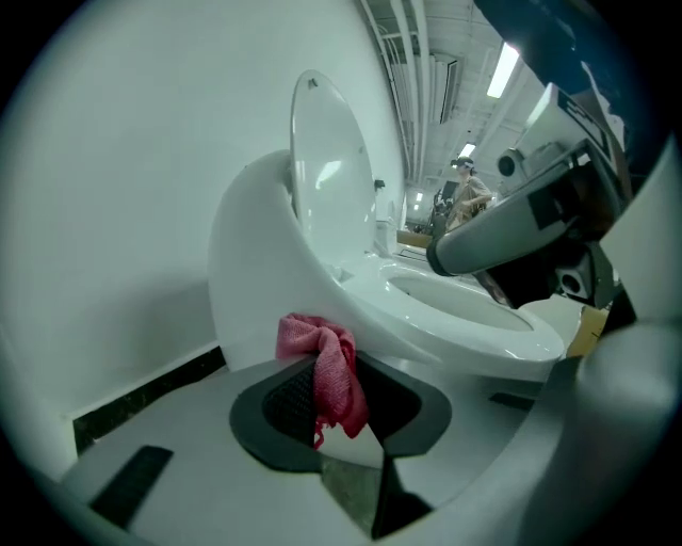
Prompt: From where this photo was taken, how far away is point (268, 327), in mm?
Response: Around 150 mm.

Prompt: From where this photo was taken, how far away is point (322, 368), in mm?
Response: Around 85 mm.

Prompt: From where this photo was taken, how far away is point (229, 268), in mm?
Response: Around 179 mm.

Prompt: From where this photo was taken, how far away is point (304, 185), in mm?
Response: Around 166 mm.

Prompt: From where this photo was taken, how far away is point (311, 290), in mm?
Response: Around 129 mm.

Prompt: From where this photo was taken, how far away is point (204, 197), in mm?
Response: Around 321 mm.

